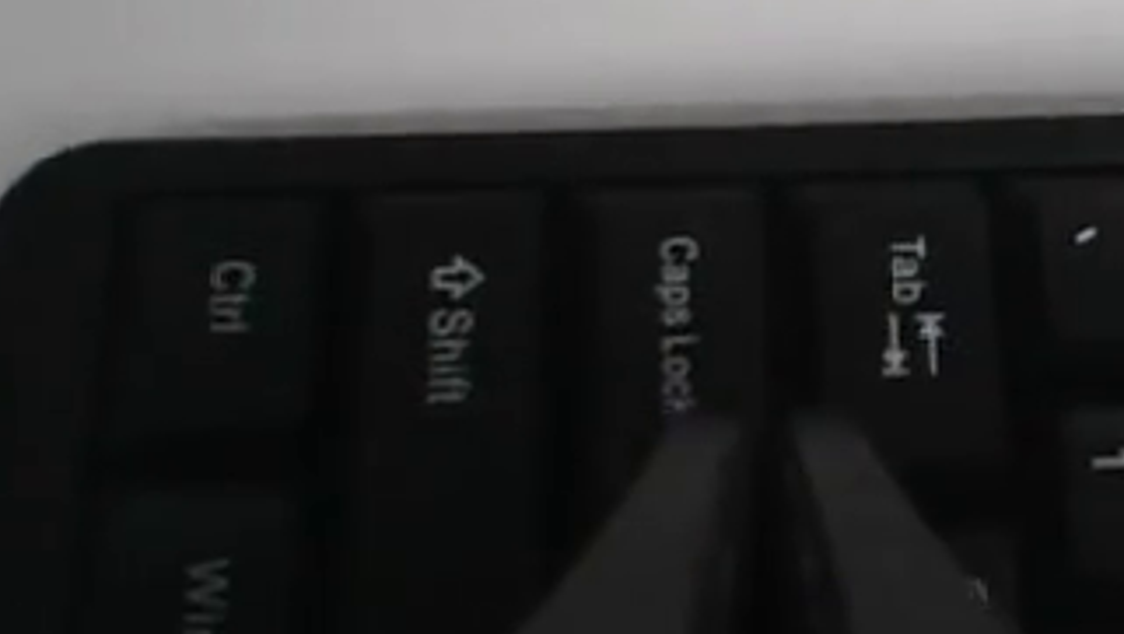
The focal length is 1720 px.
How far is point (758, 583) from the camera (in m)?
0.102
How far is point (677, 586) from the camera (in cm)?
8.9
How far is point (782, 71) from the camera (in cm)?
17.2
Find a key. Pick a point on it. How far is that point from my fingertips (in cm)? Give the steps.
Where the fingertips would meet: pixel (762, 626), depth: about 12.0 cm
Key: pixel (225, 274), depth: about 14.4 cm
Forward = object depth - fingertip depth = 14.4 - 12.0 = 2.4 cm
Right of the fingertips: about -4.4 cm
Down from the fingertips: about -2.3 cm
Straight-line distance = sqrt(forward^2 + right^2 + down^2) = sqrt(2.4^2 + (-4.4)^2 + (-2.3)^2) = 5.5 cm
